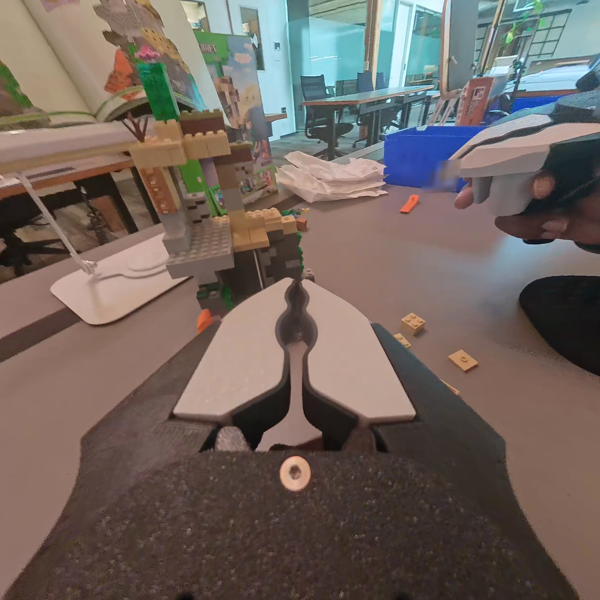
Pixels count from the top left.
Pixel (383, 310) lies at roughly 27.0 centimeters from the camera.
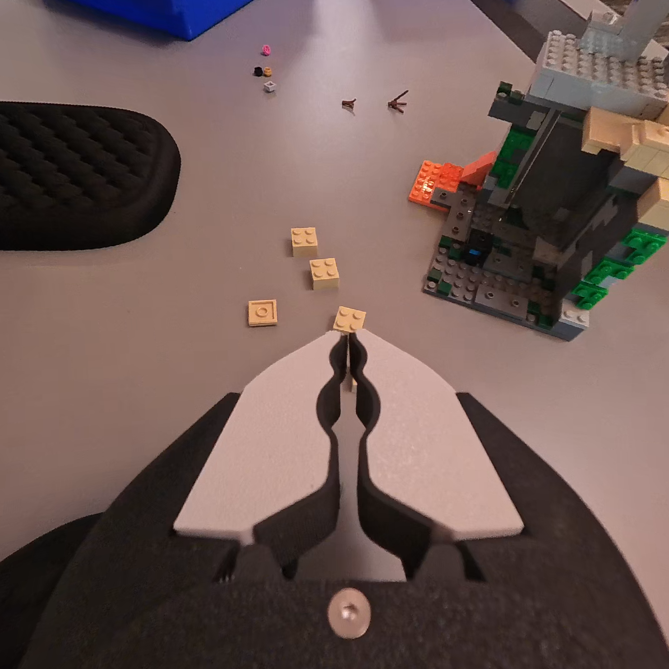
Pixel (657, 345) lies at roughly 22.2 centimeters from the camera.
